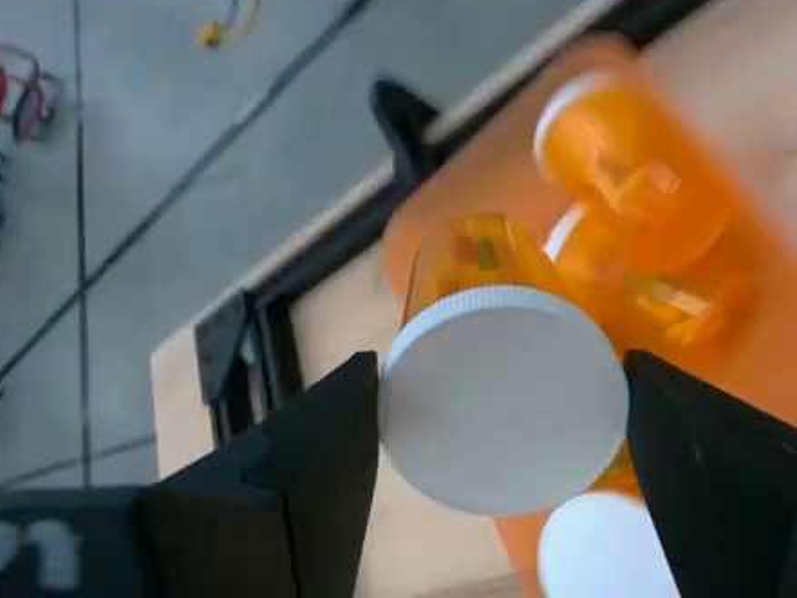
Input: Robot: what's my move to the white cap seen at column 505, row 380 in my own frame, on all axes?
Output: Left by 0.1 centimeters, then up by 0.3 centimeters, then back by 0.5 centimeters.
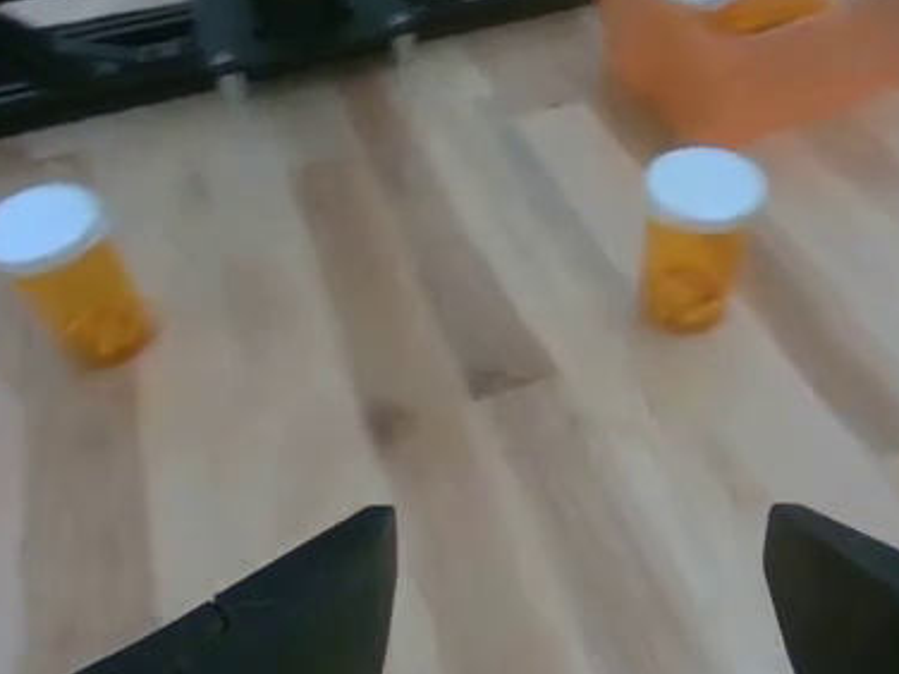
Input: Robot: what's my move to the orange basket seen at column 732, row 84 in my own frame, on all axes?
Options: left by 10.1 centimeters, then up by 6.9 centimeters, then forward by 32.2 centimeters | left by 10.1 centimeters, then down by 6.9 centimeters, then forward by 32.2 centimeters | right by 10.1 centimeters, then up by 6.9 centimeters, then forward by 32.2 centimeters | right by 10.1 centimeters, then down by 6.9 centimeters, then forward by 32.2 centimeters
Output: right by 10.1 centimeters, then up by 6.9 centimeters, then forward by 32.2 centimeters
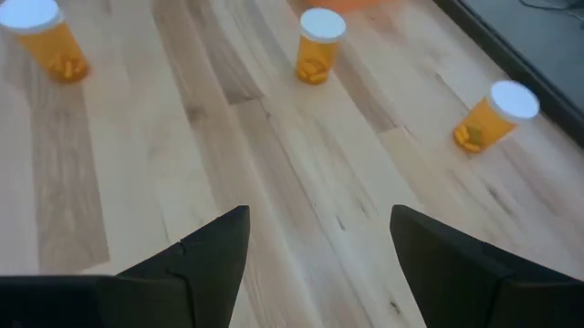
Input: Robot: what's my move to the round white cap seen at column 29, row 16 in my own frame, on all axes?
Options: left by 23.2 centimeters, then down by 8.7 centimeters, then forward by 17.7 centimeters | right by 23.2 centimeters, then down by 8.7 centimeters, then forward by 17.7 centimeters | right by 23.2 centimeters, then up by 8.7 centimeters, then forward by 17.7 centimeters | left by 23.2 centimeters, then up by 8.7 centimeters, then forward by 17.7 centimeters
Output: left by 23.2 centimeters, then up by 8.7 centimeters, then forward by 17.7 centimeters
